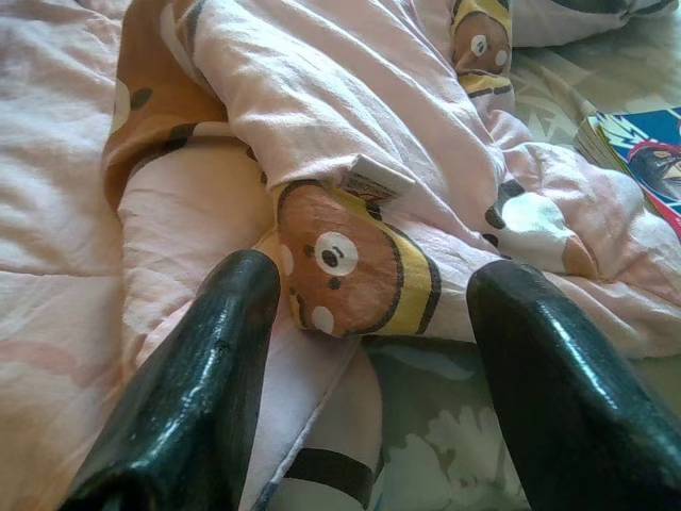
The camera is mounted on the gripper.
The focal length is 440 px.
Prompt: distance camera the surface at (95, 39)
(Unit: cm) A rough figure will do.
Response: 33 cm

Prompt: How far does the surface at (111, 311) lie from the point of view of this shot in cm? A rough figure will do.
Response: 18 cm

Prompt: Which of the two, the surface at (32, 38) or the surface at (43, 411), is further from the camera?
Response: the surface at (32, 38)

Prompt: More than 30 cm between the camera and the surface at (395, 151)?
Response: nope

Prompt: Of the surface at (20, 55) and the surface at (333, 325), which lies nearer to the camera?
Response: the surface at (333, 325)

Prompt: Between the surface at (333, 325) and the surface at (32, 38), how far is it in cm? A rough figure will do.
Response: 35 cm

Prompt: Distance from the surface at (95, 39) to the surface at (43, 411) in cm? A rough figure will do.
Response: 29 cm

